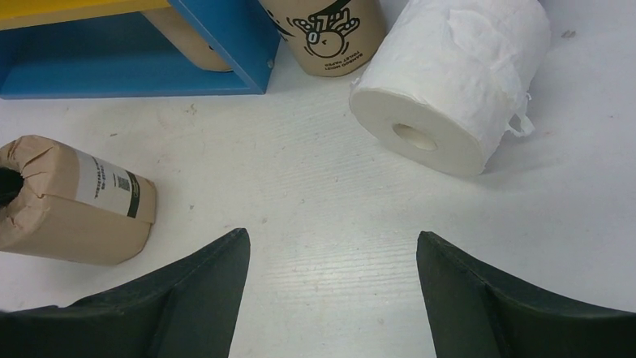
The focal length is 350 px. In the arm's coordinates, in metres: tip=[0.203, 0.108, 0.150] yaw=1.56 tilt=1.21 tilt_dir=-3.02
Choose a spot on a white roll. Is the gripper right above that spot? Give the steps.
White roll: at (440, 91)
Where the gripper would land: (394, 272)
Offset right in the picture ≈ 0.050 m
Offset up in the picture ≈ 0.094 m
Picture right, in the arm's axes = (cos(yaw), sin(yaw)) = (cos(1.56), sin(1.56)) = (0.011, 1.000)
Picture up, in the arm's axes = (-sin(yaw), cos(yaw)) = (-1.000, 0.011)
Move = offset right × picture right + offset up × picture up = 0.050 × (0.011, 1.000) + 0.094 × (-1.000, 0.011) = (-0.093, 0.051) m
Target = tip + move = (0.203, 0.108) + (-0.093, 0.051) = (0.110, 0.159) m
Distance to move = √((-0.093)² + 0.051²) = 0.106 m
Lined up (within 0.02 m)? 0.106 ≥ 0.02, so no
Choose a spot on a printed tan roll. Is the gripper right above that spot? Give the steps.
Printed tan roll: at (77, 218)
Where the gripper would land: (394, 272)
Offset right in the picture ≈ -0.272 m
Offset up in the picture ≈ 0.048 m
Picture right, in the arm's axes = (cos(yaw), sin(yaw)) = (cos(1.56), sin(1.56)) = (0.011, 1.000)
Picture up, in the arm's axes = (-sin(yaw), cos(yaw)) = (-1.000, 0.011)
Move = offset right × picture right + offset up × picture up = -0.272 × (0.011, 1.000) + 0.048 × (-1.000, 0.011) = (-0.051, -0.271) m
Target = tip + move = (0.203, 0.108) + (-0.051, -0.271) = (0.152, -0.163) m
Distance to move = √((-0.051)² + (-0.271)²) = 0.276 m
Lined up (within 0.02 m)? 0.276 ≥ 0.02, so no
